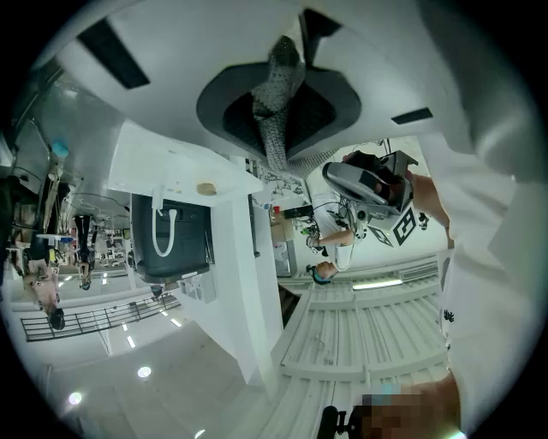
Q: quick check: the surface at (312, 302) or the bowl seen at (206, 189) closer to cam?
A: The bowl seen at (206, 189)
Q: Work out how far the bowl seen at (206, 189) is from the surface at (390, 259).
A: 4.48 meters
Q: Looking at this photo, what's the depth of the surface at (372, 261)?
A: 3.08 meters
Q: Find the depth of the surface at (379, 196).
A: 0.15 meters
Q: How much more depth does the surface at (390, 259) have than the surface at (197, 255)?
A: 1.91 meters
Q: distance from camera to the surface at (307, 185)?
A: 1.11 meters
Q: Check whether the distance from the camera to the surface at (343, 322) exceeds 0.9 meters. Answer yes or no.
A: Yes
